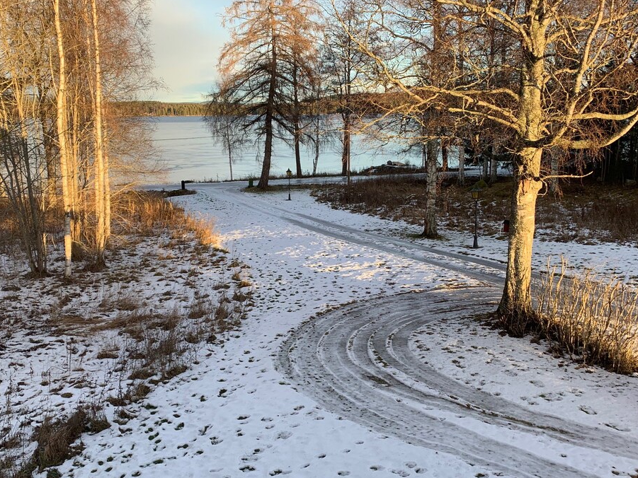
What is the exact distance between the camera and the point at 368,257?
12.8 m

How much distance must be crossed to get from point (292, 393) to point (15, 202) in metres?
7.88

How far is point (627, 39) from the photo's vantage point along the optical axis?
6673mm

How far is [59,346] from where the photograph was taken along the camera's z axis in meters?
7.69

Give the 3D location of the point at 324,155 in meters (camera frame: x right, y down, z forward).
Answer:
(0.81, -12.95, 77.85)

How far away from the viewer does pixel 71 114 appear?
42.7 ft

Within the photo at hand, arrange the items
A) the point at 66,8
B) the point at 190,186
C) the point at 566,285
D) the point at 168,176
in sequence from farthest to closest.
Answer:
the point at 190,186 → the point at 168,176 → the point at 66,8 → the point at 566,285

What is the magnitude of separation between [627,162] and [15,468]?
25844 millimetres

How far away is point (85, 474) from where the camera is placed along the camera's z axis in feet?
14.8

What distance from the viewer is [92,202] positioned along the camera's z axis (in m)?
12.7

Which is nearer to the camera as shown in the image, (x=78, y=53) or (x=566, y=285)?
(x=566, y=285)

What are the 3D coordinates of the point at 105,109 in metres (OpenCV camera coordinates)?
(-5.66, -3.43, 13.07)

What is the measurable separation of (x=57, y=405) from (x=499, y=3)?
8.28 meters

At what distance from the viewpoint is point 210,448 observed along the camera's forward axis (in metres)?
4.86

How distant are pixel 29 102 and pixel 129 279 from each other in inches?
198

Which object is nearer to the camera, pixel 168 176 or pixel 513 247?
pixel 513 247

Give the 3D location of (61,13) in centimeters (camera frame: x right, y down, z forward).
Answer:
(-614, -536, 1179)

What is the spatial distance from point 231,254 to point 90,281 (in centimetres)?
399

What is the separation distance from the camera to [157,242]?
53.0 feet

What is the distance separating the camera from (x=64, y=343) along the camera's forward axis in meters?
7.81

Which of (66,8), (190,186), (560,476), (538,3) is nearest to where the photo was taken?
(560,476)

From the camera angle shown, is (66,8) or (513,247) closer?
(513,247)

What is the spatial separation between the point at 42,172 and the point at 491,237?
12.4m
